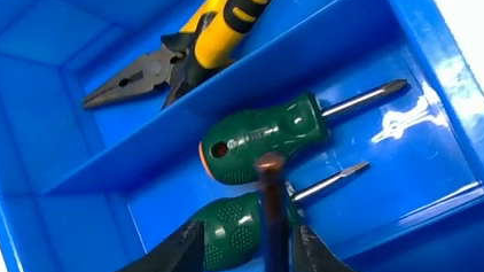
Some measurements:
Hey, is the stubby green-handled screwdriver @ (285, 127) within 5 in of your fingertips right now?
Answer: yes
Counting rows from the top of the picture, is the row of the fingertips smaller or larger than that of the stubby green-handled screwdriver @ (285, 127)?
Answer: larger
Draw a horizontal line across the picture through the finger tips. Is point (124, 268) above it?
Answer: no
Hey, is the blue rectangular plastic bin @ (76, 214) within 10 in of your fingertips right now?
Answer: yes
